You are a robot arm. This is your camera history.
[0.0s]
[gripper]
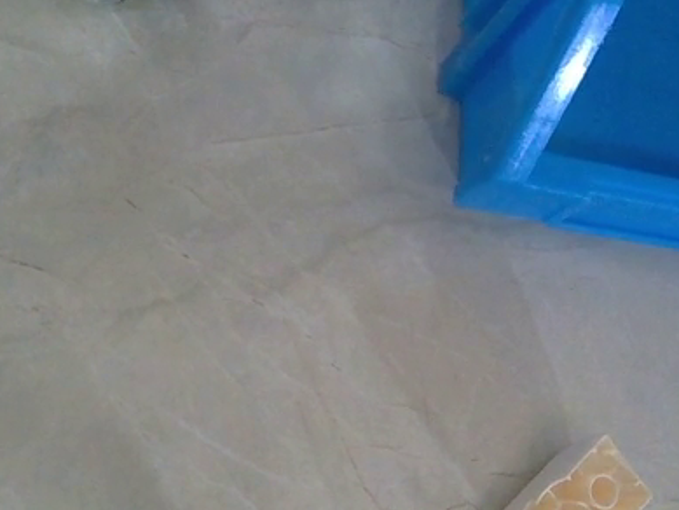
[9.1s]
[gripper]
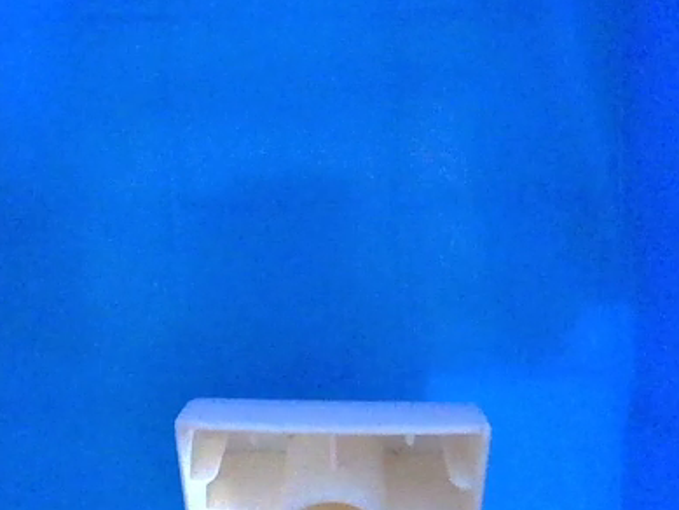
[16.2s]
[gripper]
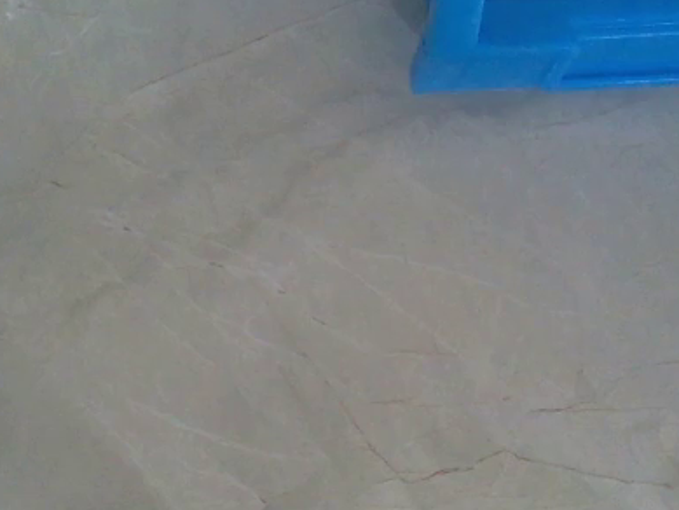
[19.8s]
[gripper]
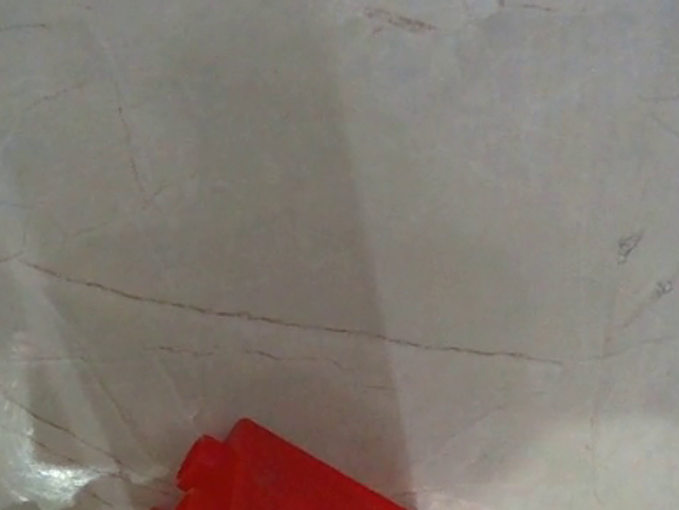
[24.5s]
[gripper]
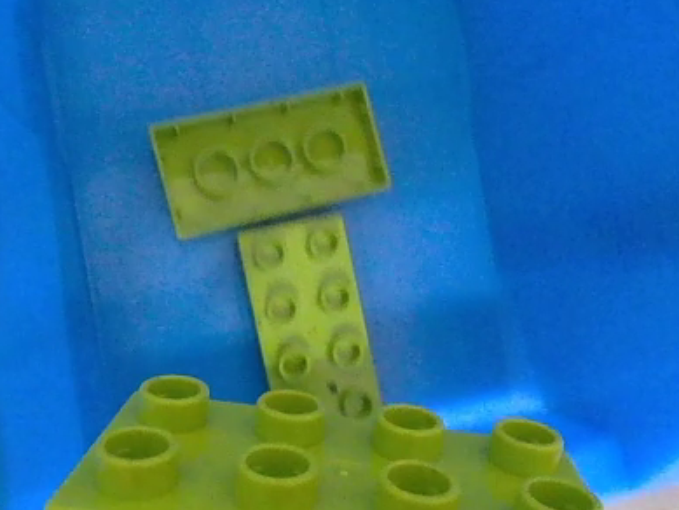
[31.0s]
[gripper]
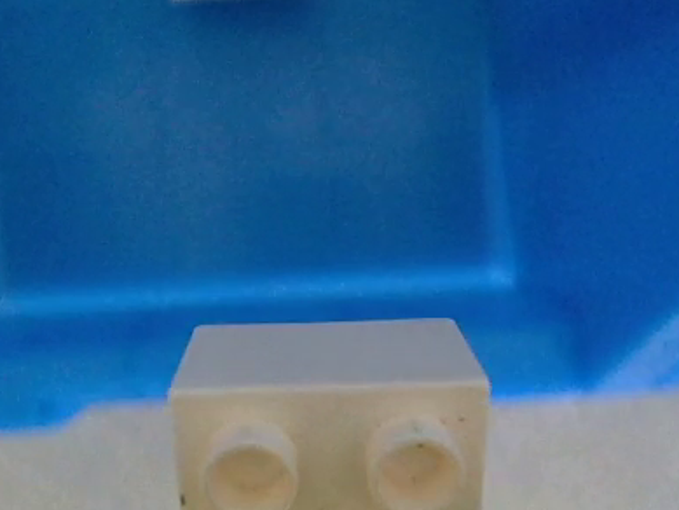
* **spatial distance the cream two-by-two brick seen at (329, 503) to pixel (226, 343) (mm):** 23
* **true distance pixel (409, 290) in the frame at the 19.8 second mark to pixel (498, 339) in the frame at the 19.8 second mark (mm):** 18
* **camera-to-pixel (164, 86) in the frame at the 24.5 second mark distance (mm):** 205
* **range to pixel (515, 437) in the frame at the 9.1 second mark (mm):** 129
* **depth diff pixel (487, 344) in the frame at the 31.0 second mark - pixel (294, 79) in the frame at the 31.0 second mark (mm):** -48
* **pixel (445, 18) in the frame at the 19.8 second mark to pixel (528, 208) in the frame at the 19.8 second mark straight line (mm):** 32
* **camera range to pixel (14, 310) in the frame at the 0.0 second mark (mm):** 237
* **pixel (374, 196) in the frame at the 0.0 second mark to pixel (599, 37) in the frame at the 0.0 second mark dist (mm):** 110
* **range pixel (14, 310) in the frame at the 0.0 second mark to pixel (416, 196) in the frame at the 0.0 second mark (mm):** 163
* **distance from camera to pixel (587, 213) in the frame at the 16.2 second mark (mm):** 240
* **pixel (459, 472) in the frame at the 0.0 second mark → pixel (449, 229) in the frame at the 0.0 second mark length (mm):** 101
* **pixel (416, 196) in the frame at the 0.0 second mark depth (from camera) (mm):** 294
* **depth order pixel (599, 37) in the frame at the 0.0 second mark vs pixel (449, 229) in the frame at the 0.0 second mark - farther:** pixel (449, 229) in the frame at the 0.0 second mark
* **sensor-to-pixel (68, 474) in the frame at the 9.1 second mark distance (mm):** 122
